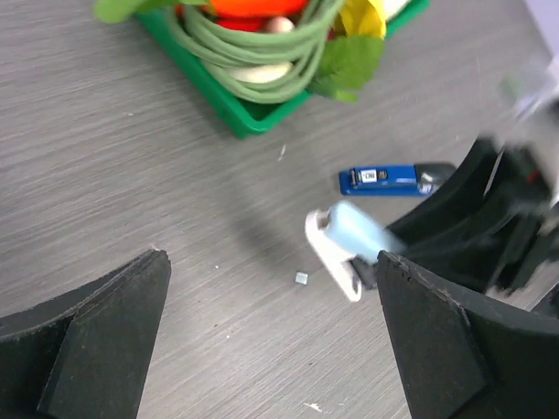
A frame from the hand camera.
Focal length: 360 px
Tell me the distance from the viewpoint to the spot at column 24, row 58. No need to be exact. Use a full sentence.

The z-distance from the camera to the spot at column 24, row 58 is 354 mm.

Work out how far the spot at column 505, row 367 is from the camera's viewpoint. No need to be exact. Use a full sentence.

The spot at column 505, row 367 lies at roughly 66 mm from the camera.

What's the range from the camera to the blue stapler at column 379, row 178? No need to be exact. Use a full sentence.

The picture puts the blue stapler at column 379, row 178 at a depth of 439 mm.

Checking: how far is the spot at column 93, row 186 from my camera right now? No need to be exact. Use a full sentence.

The distance from the camera to the spot at column 93, row 186 is 354 mm.

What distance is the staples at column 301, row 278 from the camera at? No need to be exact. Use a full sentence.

The estimated depth of the staples at column 301, row 278 from the camera is 415 mm.

